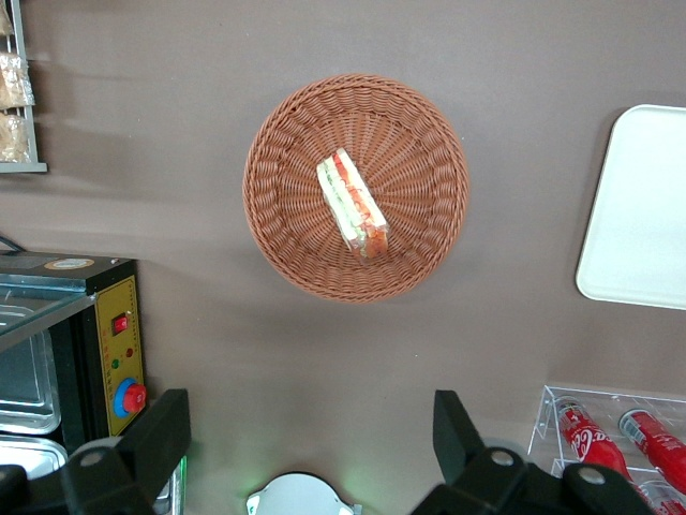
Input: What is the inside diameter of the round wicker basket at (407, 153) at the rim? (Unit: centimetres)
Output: 27.4
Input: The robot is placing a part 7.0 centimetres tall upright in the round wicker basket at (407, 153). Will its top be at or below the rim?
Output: no
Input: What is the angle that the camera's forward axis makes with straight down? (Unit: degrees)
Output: 14
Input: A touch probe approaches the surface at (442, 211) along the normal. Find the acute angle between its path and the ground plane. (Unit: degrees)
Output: 34
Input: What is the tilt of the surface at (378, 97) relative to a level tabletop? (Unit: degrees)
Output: 57
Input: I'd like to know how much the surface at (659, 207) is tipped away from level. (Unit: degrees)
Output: 0
